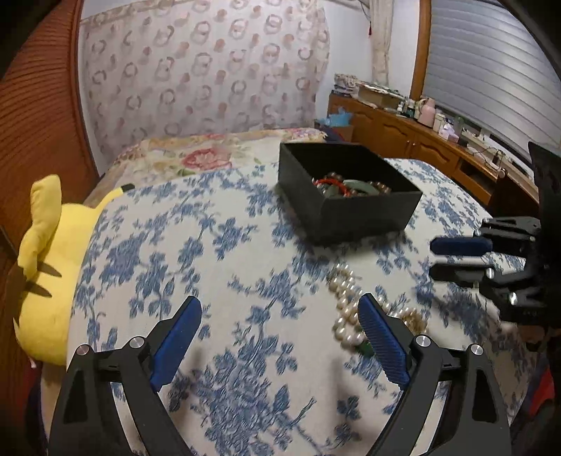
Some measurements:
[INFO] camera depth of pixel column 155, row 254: 185 mm
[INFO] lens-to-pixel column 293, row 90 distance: 1727 mm
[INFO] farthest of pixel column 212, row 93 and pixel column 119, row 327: pixel column 212, row 93
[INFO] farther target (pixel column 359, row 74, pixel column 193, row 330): pixel column 359, row 74
